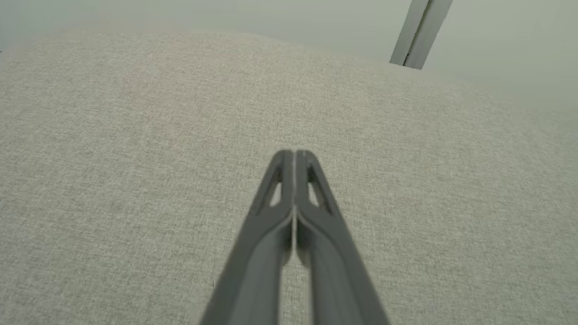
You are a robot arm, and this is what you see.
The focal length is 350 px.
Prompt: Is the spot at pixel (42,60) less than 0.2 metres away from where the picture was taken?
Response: no

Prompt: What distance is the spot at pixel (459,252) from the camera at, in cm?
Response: 23.0

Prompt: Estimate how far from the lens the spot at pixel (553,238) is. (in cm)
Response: 25.3

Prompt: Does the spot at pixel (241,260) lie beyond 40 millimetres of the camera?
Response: yes

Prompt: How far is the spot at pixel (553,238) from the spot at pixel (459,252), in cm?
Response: 8.3

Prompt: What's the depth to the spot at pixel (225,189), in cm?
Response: 23.4

